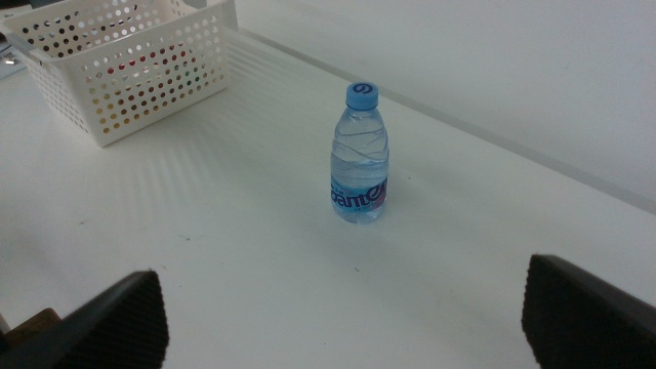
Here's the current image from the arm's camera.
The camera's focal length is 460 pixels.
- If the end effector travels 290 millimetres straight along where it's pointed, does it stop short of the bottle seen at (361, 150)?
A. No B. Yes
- B. Yes
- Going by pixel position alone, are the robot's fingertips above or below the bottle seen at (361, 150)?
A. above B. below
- B. below
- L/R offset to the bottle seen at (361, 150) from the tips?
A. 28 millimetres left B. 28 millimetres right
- B. 28 millimetres right
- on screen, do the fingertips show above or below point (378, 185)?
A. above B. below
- B. below
